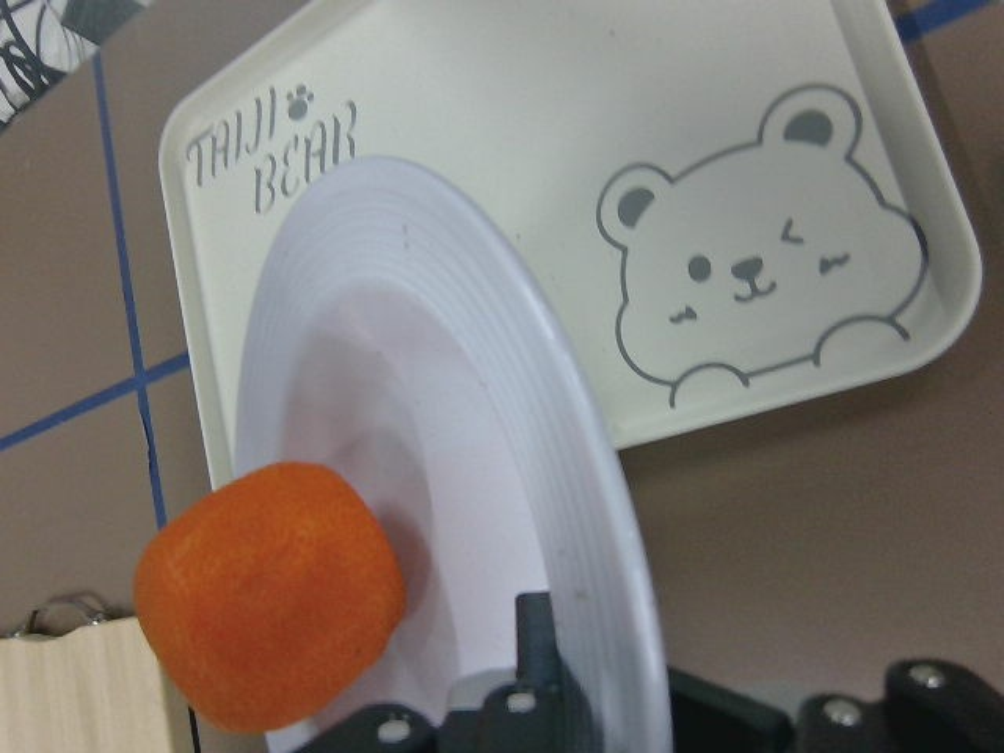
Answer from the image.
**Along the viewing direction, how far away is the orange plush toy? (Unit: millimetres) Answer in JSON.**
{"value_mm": 191}

